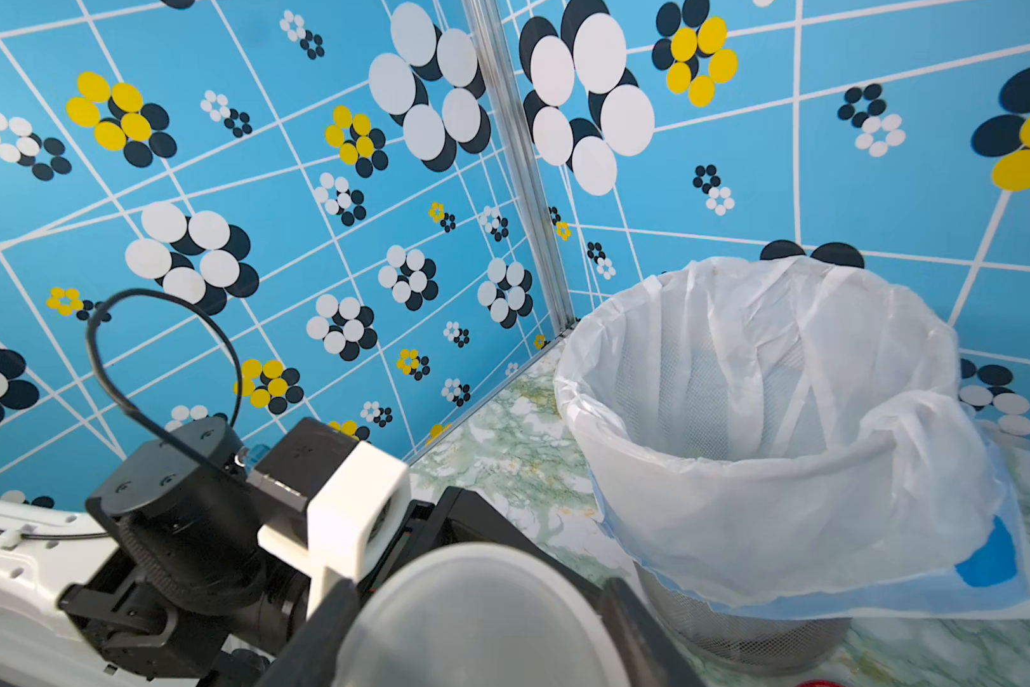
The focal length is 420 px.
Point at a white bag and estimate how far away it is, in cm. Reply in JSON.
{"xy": [770, 425], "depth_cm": 42.4}
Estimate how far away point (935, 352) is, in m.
0.24
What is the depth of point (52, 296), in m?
0.50
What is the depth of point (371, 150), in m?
0.66
